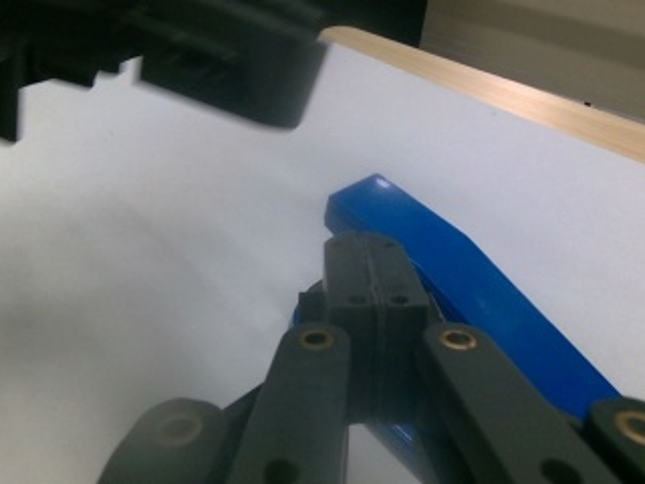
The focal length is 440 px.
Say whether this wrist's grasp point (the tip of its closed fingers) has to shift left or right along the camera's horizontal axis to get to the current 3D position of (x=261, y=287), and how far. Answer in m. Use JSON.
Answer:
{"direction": "left", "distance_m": 0.035}

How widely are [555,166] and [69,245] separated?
0.268m

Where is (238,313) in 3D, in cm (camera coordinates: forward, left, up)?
(18.1, 3.4, -2.9)

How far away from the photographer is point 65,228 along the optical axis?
224mm

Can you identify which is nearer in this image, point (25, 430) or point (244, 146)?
point (25, 430)

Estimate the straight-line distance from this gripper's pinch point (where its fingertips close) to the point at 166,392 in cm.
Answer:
9.0

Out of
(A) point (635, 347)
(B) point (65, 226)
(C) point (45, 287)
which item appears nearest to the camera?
(A) point (635, 347)

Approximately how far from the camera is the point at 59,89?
353mm

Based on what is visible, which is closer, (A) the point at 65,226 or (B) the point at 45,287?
(B) the point at 45,287

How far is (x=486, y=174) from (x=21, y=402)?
24.3 centimetres

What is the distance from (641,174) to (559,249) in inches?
3.64

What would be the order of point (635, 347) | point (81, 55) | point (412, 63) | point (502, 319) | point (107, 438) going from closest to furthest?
1. point (81, 55)
2. point (502, 319)
3. point (107, 438)
4. point (635, 347)
5. point (412, 63)

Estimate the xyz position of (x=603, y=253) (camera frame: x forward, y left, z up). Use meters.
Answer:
(0.203, -0.131, -0.005)

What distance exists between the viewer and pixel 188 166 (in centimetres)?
26.4

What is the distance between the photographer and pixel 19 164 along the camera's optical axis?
0.887 ft

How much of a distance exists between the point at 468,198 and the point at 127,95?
27.2 centimetres

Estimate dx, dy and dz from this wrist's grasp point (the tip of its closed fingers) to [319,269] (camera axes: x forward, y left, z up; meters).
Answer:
(0.086, 0.009, -0.006)

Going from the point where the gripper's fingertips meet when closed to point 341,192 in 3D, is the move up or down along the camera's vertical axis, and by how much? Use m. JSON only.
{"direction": "up", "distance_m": 0.022}

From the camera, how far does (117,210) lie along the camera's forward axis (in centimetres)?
23.3

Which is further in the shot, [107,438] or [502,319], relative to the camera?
[107,438]

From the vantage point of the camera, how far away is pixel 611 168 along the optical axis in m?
0.253

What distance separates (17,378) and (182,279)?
70 mm

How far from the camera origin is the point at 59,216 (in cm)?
23.0

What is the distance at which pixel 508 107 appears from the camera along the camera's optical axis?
36.0 cm

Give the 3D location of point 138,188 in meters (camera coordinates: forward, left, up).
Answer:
(0.249, 0.105, 0.031)

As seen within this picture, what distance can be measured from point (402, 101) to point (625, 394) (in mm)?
235

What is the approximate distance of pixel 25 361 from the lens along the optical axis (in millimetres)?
166
